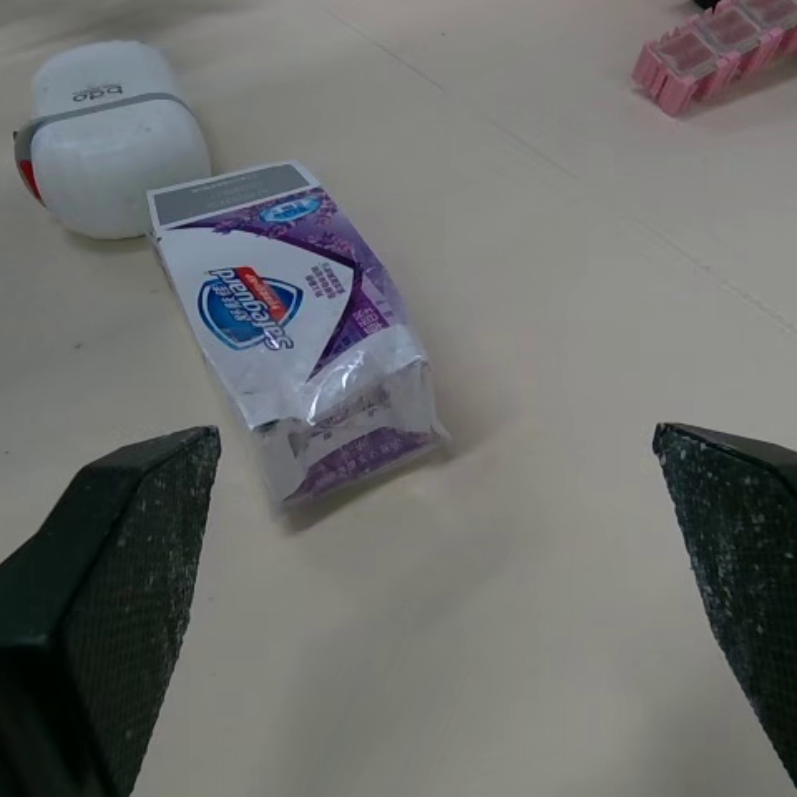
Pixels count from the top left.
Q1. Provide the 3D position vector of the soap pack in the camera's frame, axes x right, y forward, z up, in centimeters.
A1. [-2.1, 18.0, 2.0]

